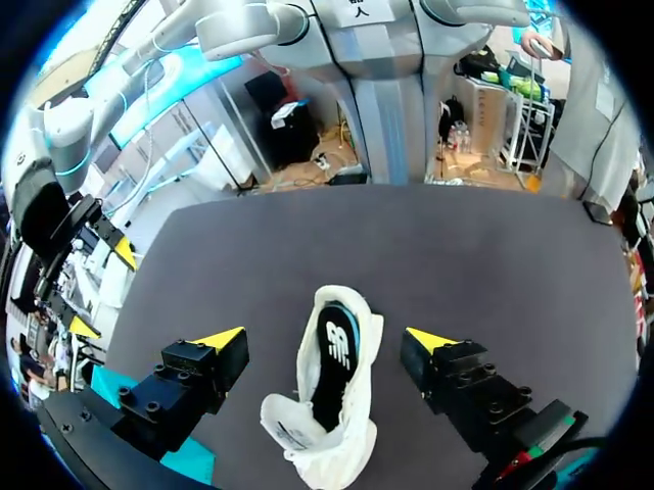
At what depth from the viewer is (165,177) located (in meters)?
3.062

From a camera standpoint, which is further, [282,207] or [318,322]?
[282,207]

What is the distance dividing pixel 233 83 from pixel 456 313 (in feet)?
6.311

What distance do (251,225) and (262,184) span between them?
1711 mm

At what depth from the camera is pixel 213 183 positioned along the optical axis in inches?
75.86

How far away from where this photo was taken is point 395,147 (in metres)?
0.653

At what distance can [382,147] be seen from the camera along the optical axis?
67.9 centimetres

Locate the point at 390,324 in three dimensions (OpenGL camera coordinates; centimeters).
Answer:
(9.8, -11.2, -30.2)

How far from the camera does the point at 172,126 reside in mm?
2427

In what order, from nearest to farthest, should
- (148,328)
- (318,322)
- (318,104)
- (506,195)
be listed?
(318,322), (506,195), (148,328), (318,104)

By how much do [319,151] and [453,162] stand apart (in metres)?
1.376

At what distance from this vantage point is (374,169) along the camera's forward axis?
82.7cm

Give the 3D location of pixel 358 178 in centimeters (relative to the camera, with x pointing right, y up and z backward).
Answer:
(18.2, 40.0, -115.0)

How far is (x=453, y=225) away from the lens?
36.4 centimetres

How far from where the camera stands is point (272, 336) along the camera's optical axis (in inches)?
13.45

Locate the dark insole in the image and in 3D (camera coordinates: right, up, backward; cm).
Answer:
[333,356], at (1.0, -12.8, -23.7)

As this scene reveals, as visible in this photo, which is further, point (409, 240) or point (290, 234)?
point (290, 234)

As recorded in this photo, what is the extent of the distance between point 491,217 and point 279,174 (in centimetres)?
207.3
